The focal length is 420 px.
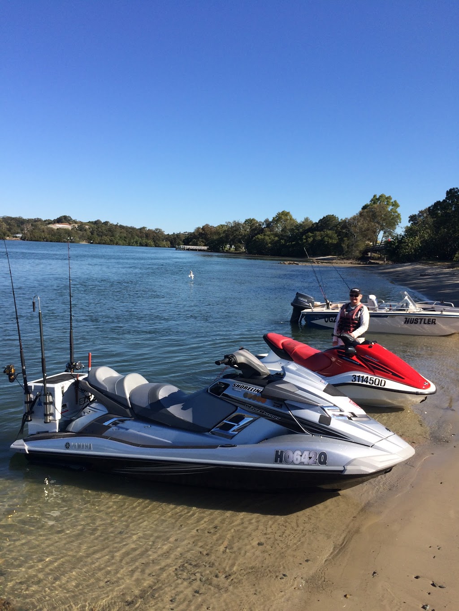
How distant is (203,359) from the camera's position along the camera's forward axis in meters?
10.8

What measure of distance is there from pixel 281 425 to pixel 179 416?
43.3 inches

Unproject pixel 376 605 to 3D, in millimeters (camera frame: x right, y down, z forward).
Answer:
(1086, 2225, 3131)

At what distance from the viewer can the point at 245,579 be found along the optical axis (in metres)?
3.45

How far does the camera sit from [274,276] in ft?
158

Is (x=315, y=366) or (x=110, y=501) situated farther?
(x=315, y=366)

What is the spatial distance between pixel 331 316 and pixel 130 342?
6.97 m

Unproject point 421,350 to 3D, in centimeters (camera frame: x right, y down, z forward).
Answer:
(563, 132, 1244)

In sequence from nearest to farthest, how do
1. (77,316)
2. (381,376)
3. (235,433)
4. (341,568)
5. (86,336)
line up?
(341,568), (235,433), (381,376), (86,336), (77,316)

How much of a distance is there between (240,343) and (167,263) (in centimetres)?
5964

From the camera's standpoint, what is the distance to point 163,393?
192 inches

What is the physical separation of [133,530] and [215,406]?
143 centimetres

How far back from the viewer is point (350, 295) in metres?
7.49

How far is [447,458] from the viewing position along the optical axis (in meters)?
5.45

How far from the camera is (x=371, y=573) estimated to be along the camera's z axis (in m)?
3.47

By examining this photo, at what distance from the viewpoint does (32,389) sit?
5.07 m

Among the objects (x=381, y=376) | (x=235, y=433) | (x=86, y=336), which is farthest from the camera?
(x=86, y=336)

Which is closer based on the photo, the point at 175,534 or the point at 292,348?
the point at 175,534

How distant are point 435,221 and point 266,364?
50231 mm

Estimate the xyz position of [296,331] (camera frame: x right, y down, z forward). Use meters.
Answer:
(2.43, 0.93, 15.21)

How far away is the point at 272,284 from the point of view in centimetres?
3759

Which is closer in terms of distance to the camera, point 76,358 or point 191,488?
point 191,488

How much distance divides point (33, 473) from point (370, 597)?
3.96 metres
